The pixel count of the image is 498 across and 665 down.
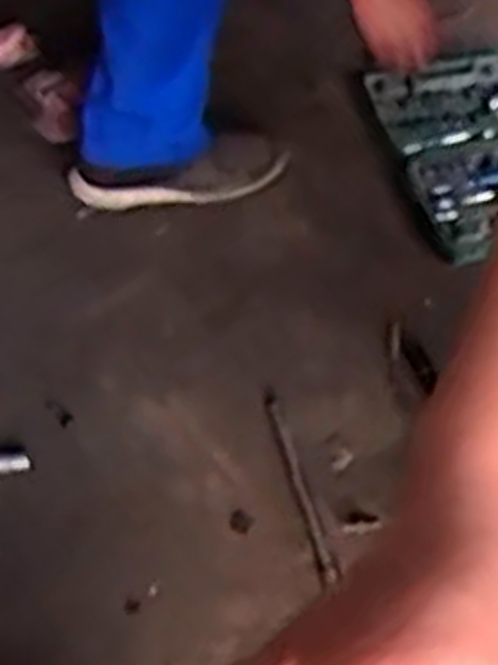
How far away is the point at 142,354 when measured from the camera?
1.388m

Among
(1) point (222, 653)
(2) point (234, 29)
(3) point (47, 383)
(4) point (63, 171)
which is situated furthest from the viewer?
(2) point (234, 29)

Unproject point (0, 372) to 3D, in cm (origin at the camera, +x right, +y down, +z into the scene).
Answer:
(-28.4, 4.7, 139.5)

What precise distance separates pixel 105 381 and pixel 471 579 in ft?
3.625

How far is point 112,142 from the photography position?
145.9 cm

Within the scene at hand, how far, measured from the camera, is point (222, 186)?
1.559 meters

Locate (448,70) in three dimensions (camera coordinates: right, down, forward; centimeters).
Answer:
(28.8, -37.7, 173.3)

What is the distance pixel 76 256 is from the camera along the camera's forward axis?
1537 mm

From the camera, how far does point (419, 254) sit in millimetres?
1561

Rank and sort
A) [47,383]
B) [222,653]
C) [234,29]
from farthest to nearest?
[234,29], [47,383], [222,653]

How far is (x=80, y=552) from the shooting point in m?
1.225

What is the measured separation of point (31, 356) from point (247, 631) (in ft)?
1.487

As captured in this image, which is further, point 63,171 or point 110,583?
point 63,171

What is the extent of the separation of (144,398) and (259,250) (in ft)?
0.894

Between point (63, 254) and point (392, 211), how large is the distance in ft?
1.429

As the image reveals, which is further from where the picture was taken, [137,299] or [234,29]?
[234,29]

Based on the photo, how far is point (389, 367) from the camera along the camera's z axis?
4.625 feet

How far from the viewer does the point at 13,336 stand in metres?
1.446

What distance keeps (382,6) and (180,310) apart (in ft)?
1.371

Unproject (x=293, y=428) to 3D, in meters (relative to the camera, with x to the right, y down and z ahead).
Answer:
(0.050, 0.107, 1.325)

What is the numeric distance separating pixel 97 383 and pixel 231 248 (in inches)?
10.28

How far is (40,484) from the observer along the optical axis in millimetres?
1277

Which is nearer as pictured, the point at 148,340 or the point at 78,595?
the point at 78,595
